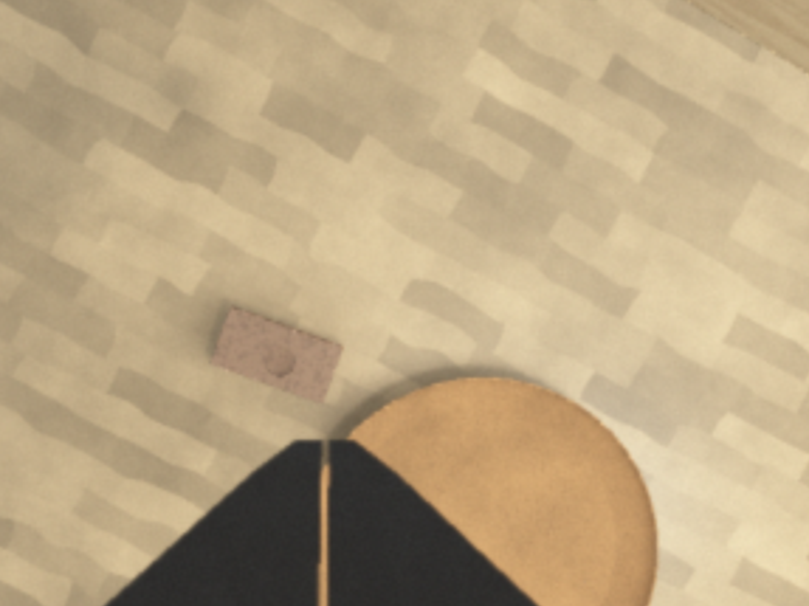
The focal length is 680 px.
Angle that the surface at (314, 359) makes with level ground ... 1 deg
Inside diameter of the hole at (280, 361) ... 0.015 m
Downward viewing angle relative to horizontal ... 82 deg
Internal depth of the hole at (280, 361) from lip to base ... 0.005 m
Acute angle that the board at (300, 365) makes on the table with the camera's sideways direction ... 20 deg
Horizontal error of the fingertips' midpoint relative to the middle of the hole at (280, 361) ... 0.019 m
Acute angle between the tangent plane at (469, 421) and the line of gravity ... 89 deg
